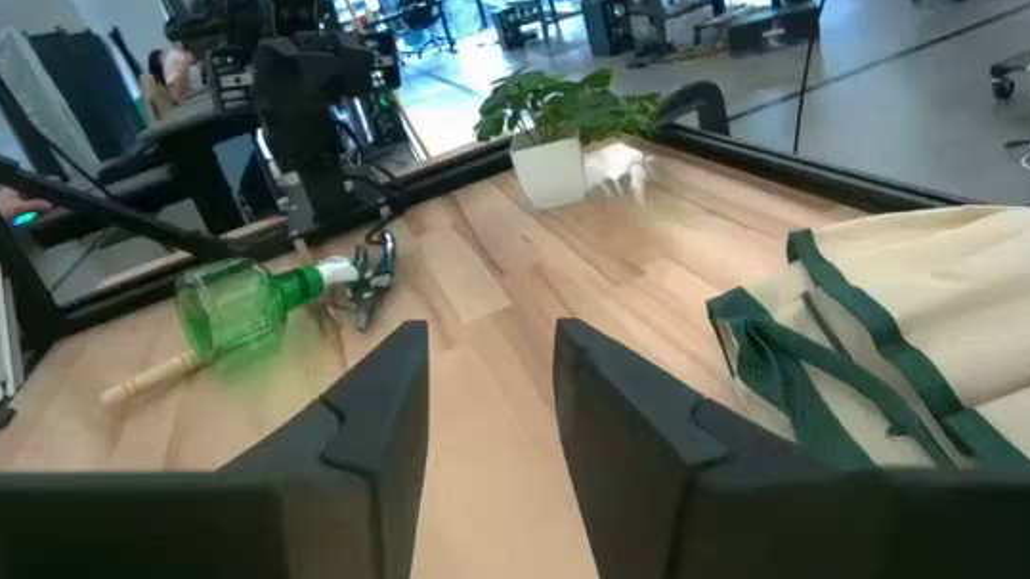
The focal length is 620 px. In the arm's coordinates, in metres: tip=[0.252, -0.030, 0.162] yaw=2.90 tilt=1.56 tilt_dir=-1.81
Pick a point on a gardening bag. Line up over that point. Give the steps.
Gardening bag: at (889, 343)
Where the gripper would land: below the picture
Error right in the picture: about 0.137 m
Error up in the picture: about 0.112 m
Picture right, in the arm's axes = (cos(yaw), sin(yaw)) = (cos(2.90), sin(2.90)) = (-0.971, 0.239)
Picture up, in the arm's axes = (-sin(yaw), cos(yaw)) = (-0.239, -0.971)
Move = error right * picture right + error up * picture up = 0.137 * (-0.971, 0.239) + 0.112 * (-0.239, -0.971) = (-0.160, -0.076) m
Goal = tip + move = (0.252, -0.030) + (-0.160, -0.076) = (0.092, -0.106) m
Distance to move = sqrt((-0.160)^2 + (-0.076)^2) = 0.177 m
Lined up before moving (within 0.02 m)? 0.177 >= 0.02, so no
